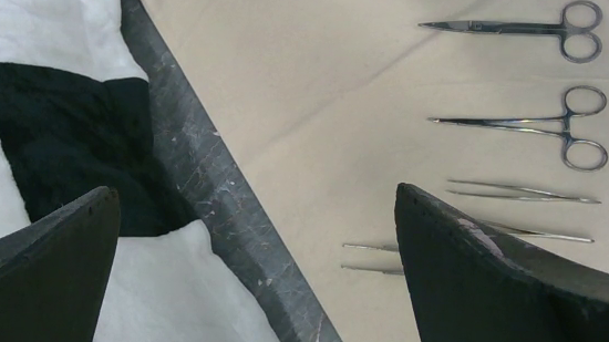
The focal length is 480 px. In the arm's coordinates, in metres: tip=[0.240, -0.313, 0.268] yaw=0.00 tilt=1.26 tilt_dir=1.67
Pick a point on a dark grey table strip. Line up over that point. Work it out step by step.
Dark grey table strip: pixel (193, 153)
Spot straight below the gripper: (353, 268)
Gap right in the picture ~ -0.140 m
Gap up in the picture ~ 0.109 m
Picture right, in the arm's axes = (cos(yaw), sin(yaw)) = (cos(0.00), sin(0.00)) = (1.000, 0.000)
Picture up, in the arm's axes = (-sin(yaw), cos(yaw)) = (0.000, 1.000)
Move = gap right * picture right + gap up * picture up = -0.140 * (1.000, 0.000) + 0.109 * (0.000, 1.000) = (-0.140, 0.109) m
Target = tip + move = (0.240, -0.313) + (-0.140, 0.109) = (0.100, -0.204) m
Length of the move = sqrt((-0.140)**2 + 0.109**2) = 0.177 m
Lined up to begin with (within 0.02 m)? 0.177 >= 0.02, so no
